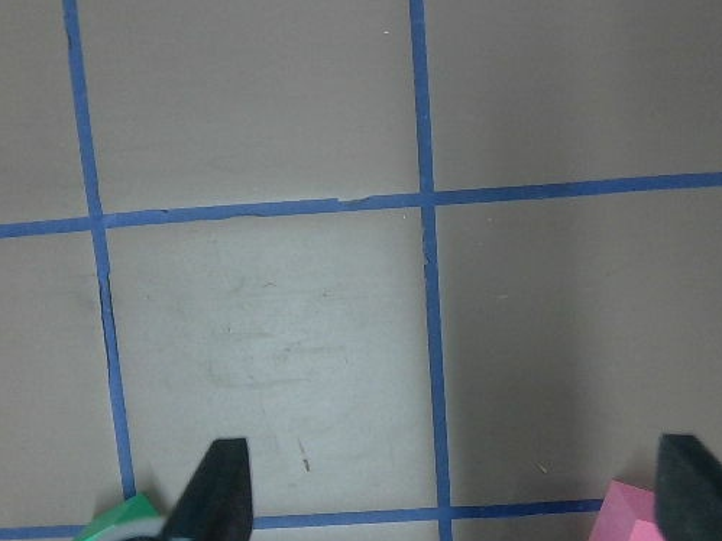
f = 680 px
What's the distance between the surface at (x=627, y=485) and the surface at (x=291, y=233)? I need it in centimeters. Roughly is fine. Format: JSON -> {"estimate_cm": 31}
Give me the range from the camera to the surface at (x=100, y=317). I need it in centimeters. Roughly is fine. Format: JSON -> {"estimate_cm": 51}
If I drew a straight line from the surface at (x=667, y=316) to the surface at (x=381, y=242), how long would it be? I need it in centimeters. Roughly is fine. Format: JSON -> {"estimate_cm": 21}
What's the straight distance from the surface at (x=97, y=303) over to the surface at (x=100, y=317)? I need it in centimeters. Roughly is fine. Format: JSON -> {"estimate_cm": 1}
Quick one: depth of the surface at (x=627, y=485)? I need it in centimeters. Roughly is fine. Format: JSON -> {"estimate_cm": 49}
Tell me the distance from the viewpoint to the surface at (x=97, y=303). I need it in centimeters. Roughly is fine. Format: JSON -> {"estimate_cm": 51}
What depth does the camera see the surface at (x=291, y=233) at? I need it in centimeters. Roughly is fine. Format: JSON -> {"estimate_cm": 49}
